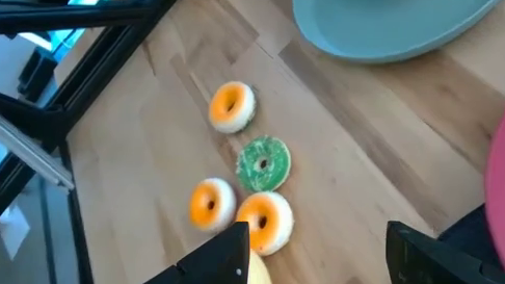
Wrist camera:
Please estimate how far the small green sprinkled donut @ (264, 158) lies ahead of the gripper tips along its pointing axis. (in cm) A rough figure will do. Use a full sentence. Along the gripper's pointing direction, the small green sprinkled donut @ (264, 158) lies ahead of the fingertips by 17 centimetres.
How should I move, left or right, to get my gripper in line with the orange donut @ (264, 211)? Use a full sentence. The orange donut @ (264, 211) lies to the gripper's left.
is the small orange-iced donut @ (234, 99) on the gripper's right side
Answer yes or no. no
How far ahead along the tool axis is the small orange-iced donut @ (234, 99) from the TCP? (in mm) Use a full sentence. The approach depth from the fingertips to the small orange-iced donut @ (234, 99) is about 229 millimetres.
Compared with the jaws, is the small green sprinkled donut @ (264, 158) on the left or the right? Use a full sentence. In the photo, the small green sprinkled donut @ (264, 158) is found to the left of the gripper.
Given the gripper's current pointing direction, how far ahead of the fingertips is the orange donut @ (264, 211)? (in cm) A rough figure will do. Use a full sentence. To be level with the orange donut @ (264, 211), the gripper must still advance 14 centimetres.
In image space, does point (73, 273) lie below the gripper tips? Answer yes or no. Yes.
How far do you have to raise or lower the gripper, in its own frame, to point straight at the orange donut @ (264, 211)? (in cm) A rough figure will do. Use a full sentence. The up/down move of the end effector in its own frame that lines it up with the orange donut @ (264, 211) is 6 centimetres down.
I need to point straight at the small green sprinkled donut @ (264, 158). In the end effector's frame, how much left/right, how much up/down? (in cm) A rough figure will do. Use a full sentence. The in-plane displacement from the gripper axis to the small green sprinkled donut @ (264, 158) amounts to 3 centimetres to the left and 3 centimetres down.
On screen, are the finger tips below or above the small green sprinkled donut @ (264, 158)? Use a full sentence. The finger tips appear below the small green sprinkled donut @ (264, 158) in the picture.
